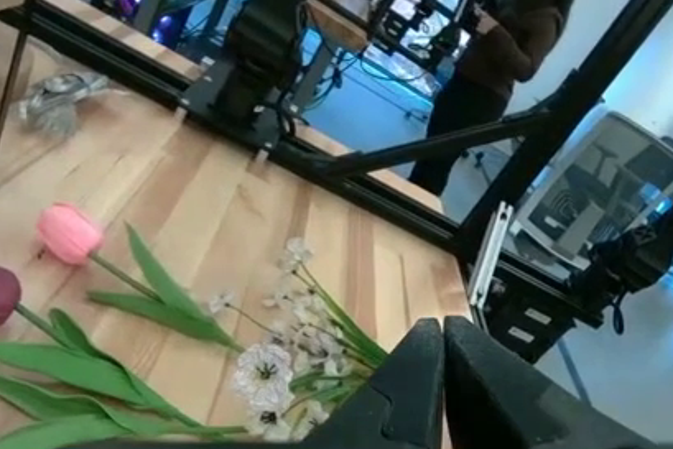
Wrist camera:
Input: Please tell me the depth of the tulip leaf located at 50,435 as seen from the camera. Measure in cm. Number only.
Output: 27.3
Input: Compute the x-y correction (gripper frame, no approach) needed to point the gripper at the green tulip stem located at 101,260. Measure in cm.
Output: left: 23.5, down: 8.9
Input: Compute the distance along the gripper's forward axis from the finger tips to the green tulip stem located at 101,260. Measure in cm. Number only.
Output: 27.5
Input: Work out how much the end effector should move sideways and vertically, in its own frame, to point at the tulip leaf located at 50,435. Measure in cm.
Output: left: 19.1, down: 12.8
